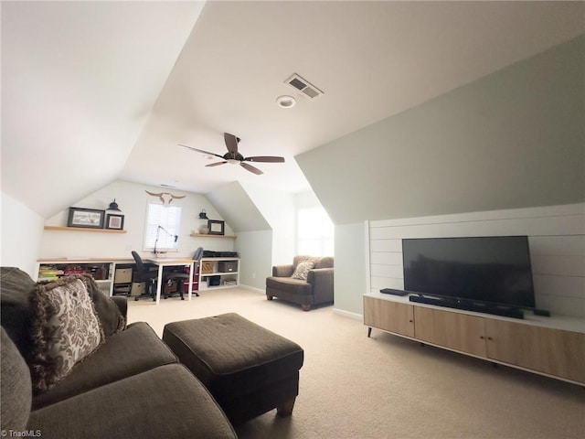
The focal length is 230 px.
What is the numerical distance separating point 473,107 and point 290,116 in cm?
163

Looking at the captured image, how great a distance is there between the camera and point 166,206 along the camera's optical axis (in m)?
5.70

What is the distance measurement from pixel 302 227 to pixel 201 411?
16.5ft

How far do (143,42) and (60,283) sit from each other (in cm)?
153

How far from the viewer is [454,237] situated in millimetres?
2684

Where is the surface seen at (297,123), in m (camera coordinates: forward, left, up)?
(2.55, -0.06, 1.06)

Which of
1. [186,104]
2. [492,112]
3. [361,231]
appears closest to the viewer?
[492,112]

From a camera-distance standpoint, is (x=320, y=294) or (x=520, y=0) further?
(x=320, y=294)

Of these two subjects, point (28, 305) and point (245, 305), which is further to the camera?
point (245, 305)

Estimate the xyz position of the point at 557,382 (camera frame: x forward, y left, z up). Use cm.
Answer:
(194, -221, -136)

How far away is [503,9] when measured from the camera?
4.25 ft

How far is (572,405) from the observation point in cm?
165

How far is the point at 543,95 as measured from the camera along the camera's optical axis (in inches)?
67.5

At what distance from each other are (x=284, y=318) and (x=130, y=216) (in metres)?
4.19

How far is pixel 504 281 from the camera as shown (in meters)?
2.22

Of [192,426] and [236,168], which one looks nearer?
[192,426]

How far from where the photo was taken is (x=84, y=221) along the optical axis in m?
4.61

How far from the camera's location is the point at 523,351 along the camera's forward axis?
6.33 ft

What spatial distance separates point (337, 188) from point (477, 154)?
1.67 metres

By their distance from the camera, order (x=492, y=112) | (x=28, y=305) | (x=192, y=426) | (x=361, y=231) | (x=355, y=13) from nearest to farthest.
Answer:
(x=192, y=426), (x=28, y=305), (x=355, y=13), (x=492, y=112), (x=361, y=231)

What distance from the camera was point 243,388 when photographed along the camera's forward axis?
129 centimetres

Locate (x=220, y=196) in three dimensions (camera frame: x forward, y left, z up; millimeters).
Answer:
(5758, 1778, 578)

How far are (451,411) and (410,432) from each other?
1.34 ft
